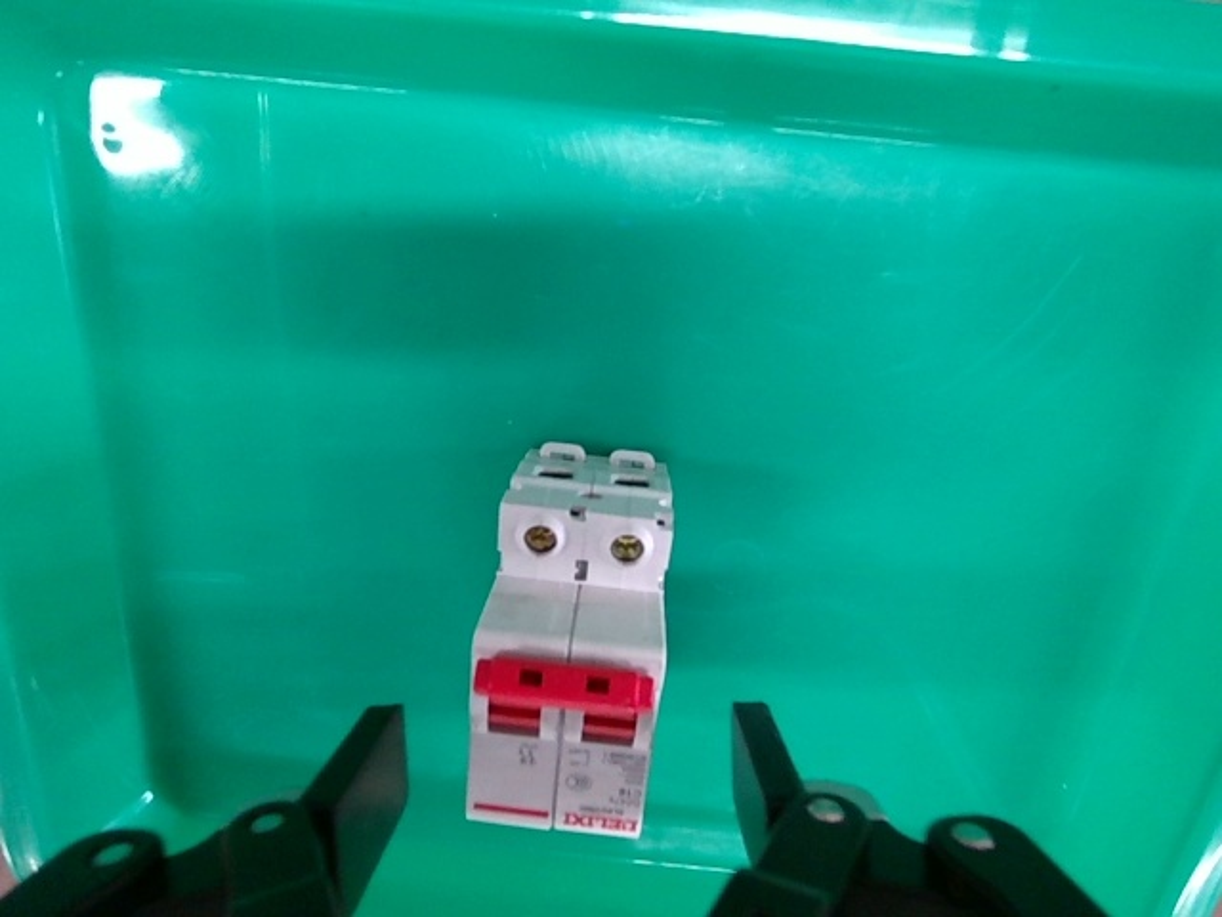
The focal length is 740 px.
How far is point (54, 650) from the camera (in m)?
0.19
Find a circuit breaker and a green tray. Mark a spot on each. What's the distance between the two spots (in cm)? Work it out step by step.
Circuit breaker: at (571, 639), depth: about 13.7 cm
Green tray: at (957, 383), depth: about 17.9 cm
Offset in the image plane: about 10.5 cm
Depth offset = 17.9 - 13.7 = 4.2 cm
Distance = sqrt(offset in the image plane^2 + depth offset^2) = sqrt(10.5^2 + 4.2^2) = 11.3 cm
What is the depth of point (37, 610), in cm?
18.8
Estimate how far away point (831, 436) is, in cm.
18.5
